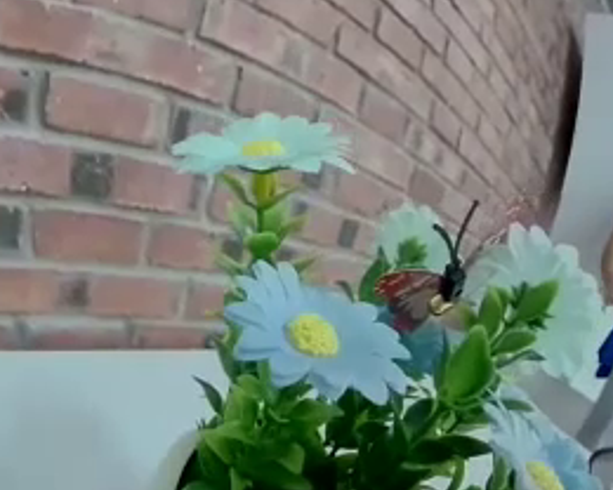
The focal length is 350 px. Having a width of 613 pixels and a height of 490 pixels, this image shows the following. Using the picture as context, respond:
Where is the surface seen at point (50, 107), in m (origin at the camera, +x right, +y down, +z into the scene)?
(-0.195, -0.130, 0.249)

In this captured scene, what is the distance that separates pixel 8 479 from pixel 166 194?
0.957 ft

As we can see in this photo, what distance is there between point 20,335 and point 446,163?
733 mm

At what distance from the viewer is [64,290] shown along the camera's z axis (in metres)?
0.284

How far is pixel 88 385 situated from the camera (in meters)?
0.242

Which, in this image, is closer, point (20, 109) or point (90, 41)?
point (20, 109)

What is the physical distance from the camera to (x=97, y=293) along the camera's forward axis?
1.020 feet

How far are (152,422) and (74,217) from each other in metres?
0.199

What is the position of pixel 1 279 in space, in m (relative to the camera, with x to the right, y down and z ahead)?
(-0.261, 0.016, 0.237)

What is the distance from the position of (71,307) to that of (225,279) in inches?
7.28

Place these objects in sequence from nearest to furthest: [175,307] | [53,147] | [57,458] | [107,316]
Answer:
[57,458] → [53,147] → [107,316] → [175,307]

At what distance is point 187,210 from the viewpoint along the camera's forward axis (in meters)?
0.367

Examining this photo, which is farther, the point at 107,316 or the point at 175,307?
the point at 175,307

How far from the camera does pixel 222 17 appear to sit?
349 millimetres

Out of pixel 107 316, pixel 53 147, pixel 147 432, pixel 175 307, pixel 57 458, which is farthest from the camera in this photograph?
pixel 175 307

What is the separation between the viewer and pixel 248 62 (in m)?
0.380

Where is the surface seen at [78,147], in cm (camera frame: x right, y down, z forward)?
(-18.5, -9.7, 27.3)

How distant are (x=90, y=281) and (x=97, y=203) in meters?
0.078

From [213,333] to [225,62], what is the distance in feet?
1.004

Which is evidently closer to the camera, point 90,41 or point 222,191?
point 90,41

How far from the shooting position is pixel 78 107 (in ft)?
0.876

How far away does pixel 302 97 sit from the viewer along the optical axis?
1.455 feet

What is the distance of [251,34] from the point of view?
1.232ft
